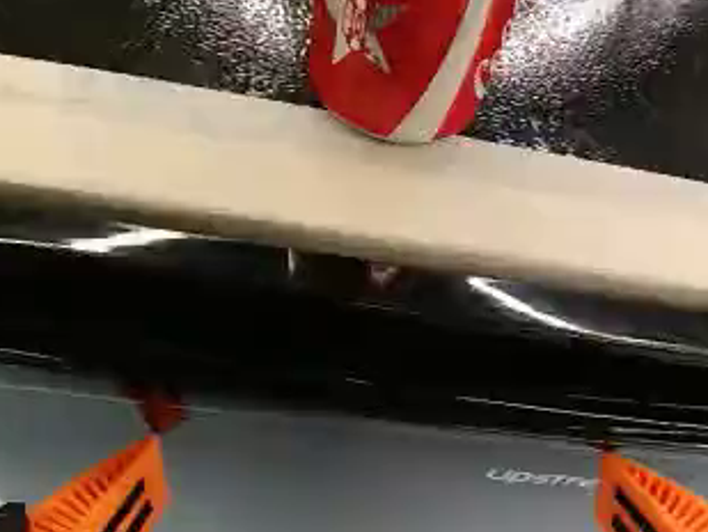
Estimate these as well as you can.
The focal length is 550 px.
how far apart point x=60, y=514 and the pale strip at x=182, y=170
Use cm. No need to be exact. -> About 10 cm.
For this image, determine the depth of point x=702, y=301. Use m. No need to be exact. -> 0.17 m or so.
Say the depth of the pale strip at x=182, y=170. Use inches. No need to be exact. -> The depth is 7 in.
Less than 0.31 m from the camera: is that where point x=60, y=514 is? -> yes
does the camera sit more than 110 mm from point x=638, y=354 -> yes
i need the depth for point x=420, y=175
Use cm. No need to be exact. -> Around 18 cm.
